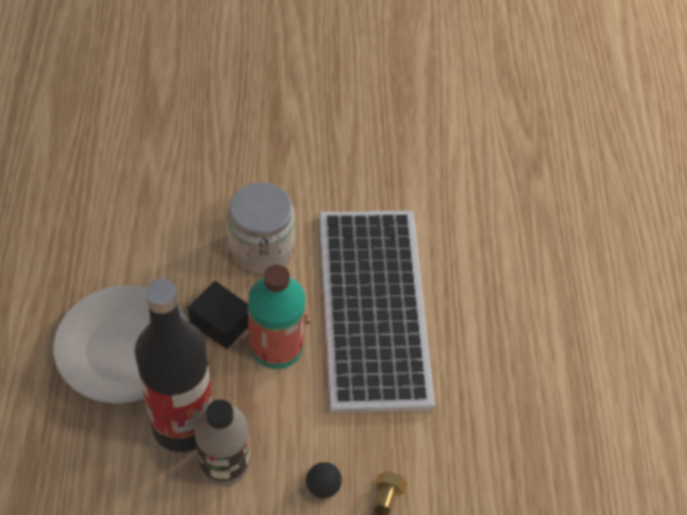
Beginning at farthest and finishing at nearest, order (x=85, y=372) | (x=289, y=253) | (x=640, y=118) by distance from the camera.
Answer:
(x=640, y=118), (x=289, y=253), (x=85, y=372)

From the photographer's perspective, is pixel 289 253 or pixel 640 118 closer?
pixel 289 253

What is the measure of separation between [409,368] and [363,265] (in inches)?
6.42

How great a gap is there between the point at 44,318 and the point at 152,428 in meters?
0.230

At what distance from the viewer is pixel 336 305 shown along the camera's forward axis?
1.413 m

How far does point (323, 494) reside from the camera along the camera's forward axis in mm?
1254

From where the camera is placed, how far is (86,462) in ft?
4.236

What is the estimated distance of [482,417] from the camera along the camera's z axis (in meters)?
1.351

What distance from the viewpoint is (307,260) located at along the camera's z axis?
1.470 metres

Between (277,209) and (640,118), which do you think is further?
(640,118)

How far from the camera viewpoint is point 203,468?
1.264 meters

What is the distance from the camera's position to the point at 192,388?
1.185 meters

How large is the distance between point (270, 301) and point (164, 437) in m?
0.204

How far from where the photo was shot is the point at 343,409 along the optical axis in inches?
52.58

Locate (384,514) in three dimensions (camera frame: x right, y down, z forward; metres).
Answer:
(0.047, 0.297, 1.248)

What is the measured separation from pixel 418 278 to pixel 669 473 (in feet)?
1.316

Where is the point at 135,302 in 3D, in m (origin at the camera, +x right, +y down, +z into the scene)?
(-0.267, 0.058, 1.405)
